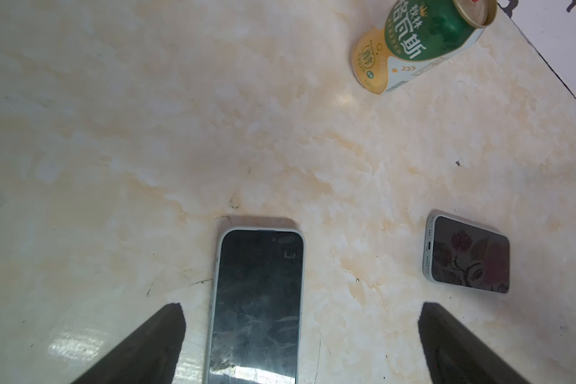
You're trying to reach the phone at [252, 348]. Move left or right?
left
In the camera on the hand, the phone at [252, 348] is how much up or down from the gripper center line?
down: 11.5cm
